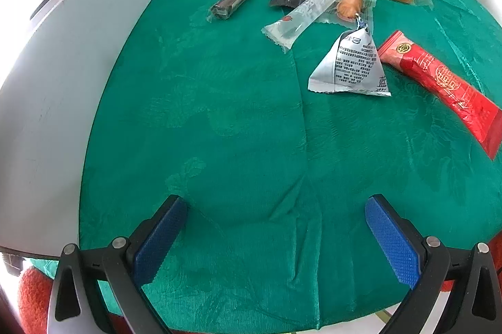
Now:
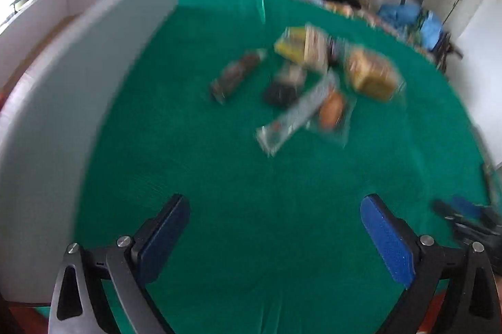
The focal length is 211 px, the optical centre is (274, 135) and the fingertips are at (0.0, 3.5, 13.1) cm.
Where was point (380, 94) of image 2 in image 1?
out of view
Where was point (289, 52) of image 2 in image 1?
out of view
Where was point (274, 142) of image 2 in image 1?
[288, 34]
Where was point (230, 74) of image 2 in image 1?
out of view
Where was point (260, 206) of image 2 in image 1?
[280, 99]
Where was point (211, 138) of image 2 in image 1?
[218, 47]
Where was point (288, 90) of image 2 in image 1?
out of view
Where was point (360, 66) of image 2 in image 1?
out of view
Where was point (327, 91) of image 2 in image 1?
out of view
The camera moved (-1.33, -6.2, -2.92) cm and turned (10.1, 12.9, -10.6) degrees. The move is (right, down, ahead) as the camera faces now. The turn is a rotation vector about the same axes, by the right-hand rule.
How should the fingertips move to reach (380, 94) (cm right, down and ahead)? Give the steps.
In image 1: out of view, so can't triangulate
Depth by eye ≈ 30.8 cm
Right of the camera ≈ 17.3 cm
Down from the camera ≈ -6.7 cm
From the fingertips = (right, down, depth) − fingertips = (17.3, -6.7, 30.8) − (0.0, 3.5, 13.1) = (17.3, -10.2, 17.7) cm
Between the fingers? no
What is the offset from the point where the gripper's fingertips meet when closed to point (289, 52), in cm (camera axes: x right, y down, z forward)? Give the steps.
In image 1: out of view, so can't triangulate
Depth by eye ≈ 28.1 cm
Right of the camera ≈ 2.1 cm
Down from the camera ≈ -11.8 cm
From the fingertips = (right, down, depth) − fingertips = (2.1, -11.8, 28.1) − (0.0, 3.5, 13.1) = (2.1, -15.3, 15.0) cm
Between the fingers? no
